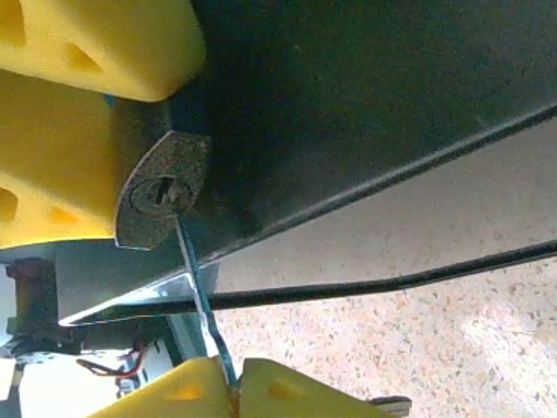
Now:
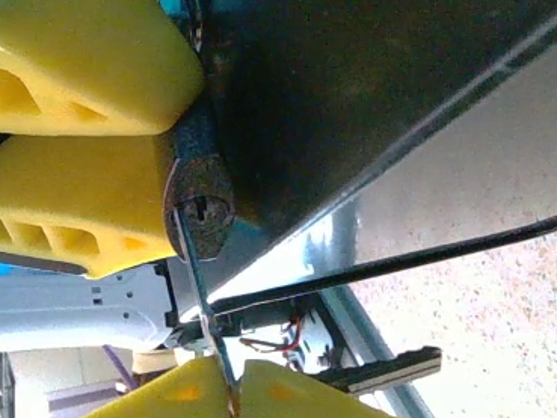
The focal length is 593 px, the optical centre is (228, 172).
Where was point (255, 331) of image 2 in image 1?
[95, 352]
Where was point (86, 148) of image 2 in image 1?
[33, 94]
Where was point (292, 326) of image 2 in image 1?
[133, 353]
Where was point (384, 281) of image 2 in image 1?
[240, 316]
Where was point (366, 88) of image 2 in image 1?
moved
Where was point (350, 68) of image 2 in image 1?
moved
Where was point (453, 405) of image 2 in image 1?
out of view
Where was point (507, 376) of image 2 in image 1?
out of view
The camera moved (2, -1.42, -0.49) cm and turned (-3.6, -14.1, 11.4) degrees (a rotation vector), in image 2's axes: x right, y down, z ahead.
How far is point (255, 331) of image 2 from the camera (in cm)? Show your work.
Same point in image 1: (95, 352)
Lens distortion: small
With the camera's turn undone = (95, 352) rotated by (3.6, 14.1, -11.4) degrees = (276, 317)
Disparity in x = 276 − 255 = 21 px
Pixels from centre = 276 − 228 = 48 px
Depth = (focal length × move right − pixels from centre × move ahead) / disparity = (593 × 2 − 48 × (-0.49)) / 21 = (1186 − (-23.52)) / 21 = 1209.52 / 21 = 57.6 cm
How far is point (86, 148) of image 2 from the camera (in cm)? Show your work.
Same point in image 1: (33, 94)
Lens distortion: small
With the camera's turn undone = (33, 94) rotated by (3.6, 14.1, -11.4) degrees = (169, 85)
Disparity in x = 169 − 86 = 83 px
Pixels from centre = 169 − 228 = -59 px
Depth = (focal length × move right − pixels from centre × move ahead) / disparity = (593 × 2 − (-59) × (-0.49)) / 83 = (1186 − 28.91) / 83 = 1157.09 / 83 = 13.9 cm
